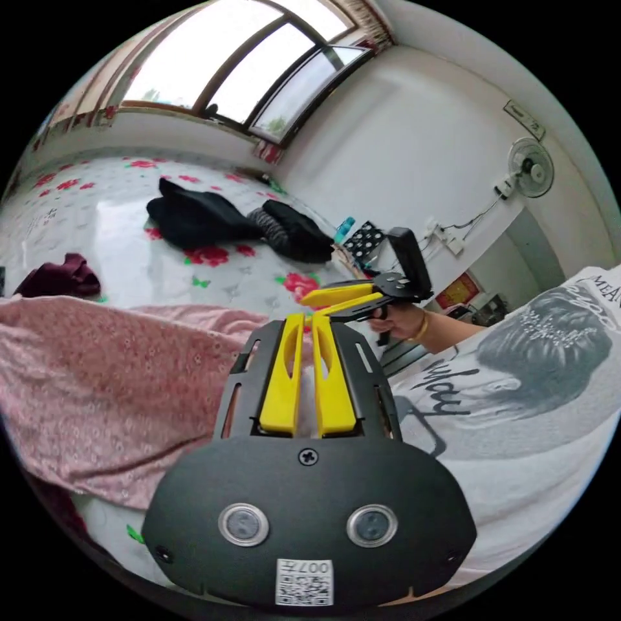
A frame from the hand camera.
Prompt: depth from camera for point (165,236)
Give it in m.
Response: Approx. 0.397 meters

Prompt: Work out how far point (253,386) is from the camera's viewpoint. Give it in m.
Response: Approx. 0.072 meters

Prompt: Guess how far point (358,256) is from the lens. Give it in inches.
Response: Approx. 54.8 inches

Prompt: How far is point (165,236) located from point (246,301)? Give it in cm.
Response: Approx. 32.5 centimeters

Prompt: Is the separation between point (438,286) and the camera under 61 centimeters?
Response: No

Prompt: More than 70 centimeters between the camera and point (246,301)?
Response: No

